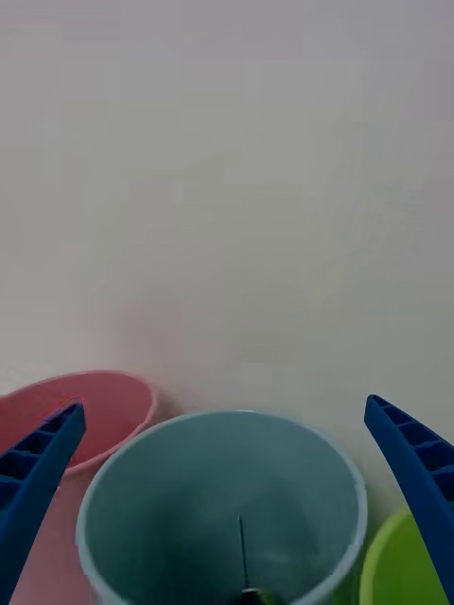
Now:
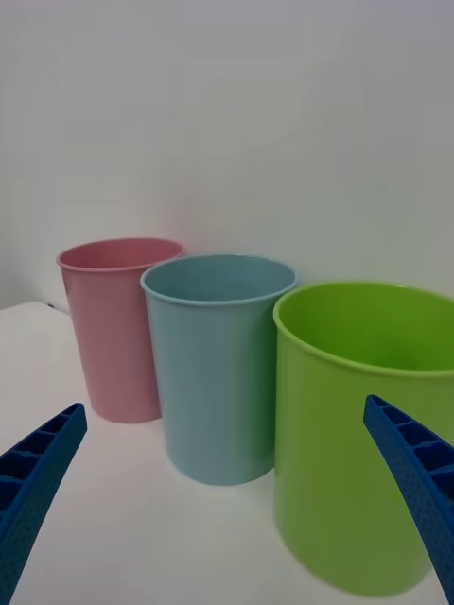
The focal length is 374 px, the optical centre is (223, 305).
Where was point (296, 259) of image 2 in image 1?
[342, 423]
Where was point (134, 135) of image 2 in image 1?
[82, 238]
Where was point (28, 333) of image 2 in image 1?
out of view
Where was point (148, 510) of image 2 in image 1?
out of view
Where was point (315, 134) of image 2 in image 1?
[365, 243]
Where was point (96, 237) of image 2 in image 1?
[43, 364]
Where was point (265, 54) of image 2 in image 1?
[270, 126]
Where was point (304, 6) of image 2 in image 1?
[331, 54]
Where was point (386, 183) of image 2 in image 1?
out of view
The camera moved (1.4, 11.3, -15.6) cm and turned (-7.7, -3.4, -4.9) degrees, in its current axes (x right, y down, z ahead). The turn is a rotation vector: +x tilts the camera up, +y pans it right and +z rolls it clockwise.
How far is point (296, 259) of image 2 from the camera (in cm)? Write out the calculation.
In image 1: (342, 423)
Lens distortion: small
Corrected for the turn = (342, 423) rotated by (7.7, 3.4, 4.9) degrees = (354, 382)
Shift in y = 382 - 259 = 123 px
Pixels from centre = 382 - 305 = 77 px
Depth = (focal length * move down - pixels from centre * move ahead) / shift = (374 * 11.3 - 77 * (-15.6)) / 123 = (4226.2 - (-1201.2)) / 123 = 5427.4 / 123 = 44.1 cm
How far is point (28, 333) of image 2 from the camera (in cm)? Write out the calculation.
In image 1: out of view, so can't triangulate
Depth by eye ~ 75.5 cm
